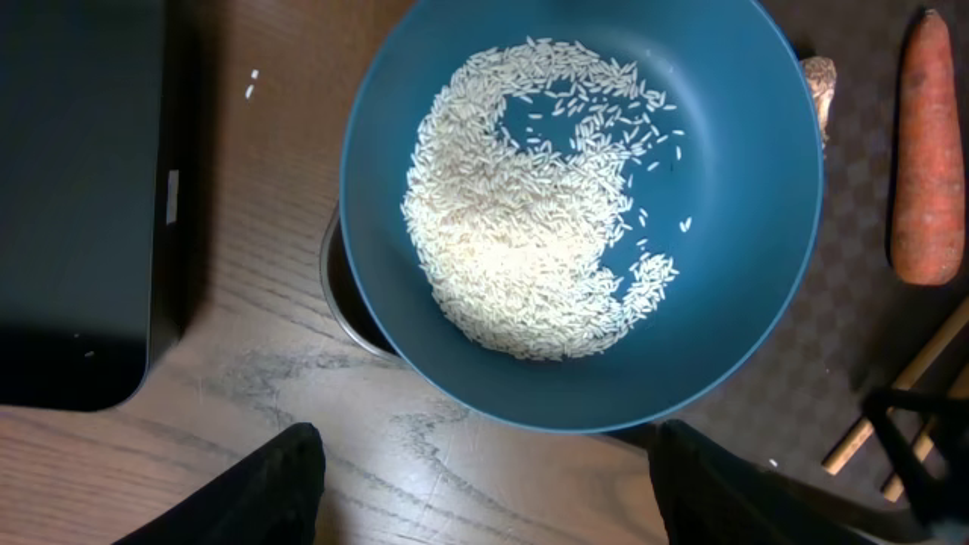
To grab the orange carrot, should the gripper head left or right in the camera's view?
right
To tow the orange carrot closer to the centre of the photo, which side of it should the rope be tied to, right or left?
left
